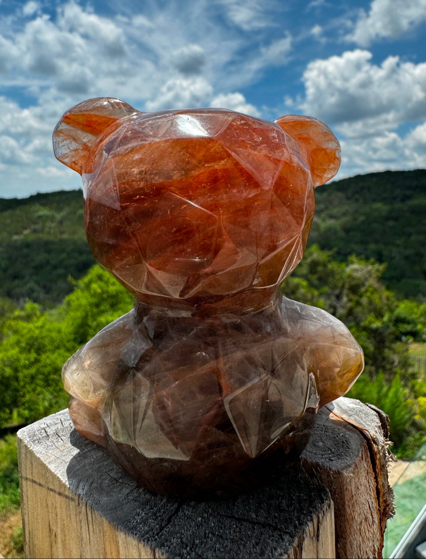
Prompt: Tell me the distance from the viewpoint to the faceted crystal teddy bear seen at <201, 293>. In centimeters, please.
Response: It's roughly 14.5 centimetres from the lens.

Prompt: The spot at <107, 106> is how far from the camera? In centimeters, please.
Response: Somewhere near 16.2 centimetres.

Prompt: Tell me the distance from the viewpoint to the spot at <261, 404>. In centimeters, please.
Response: Roughly 15.1 centimetres.

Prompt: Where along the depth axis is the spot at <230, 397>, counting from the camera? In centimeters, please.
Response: 14.8 centimetres.

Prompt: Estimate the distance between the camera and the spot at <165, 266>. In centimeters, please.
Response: Estimated at 14.1 centimetres.

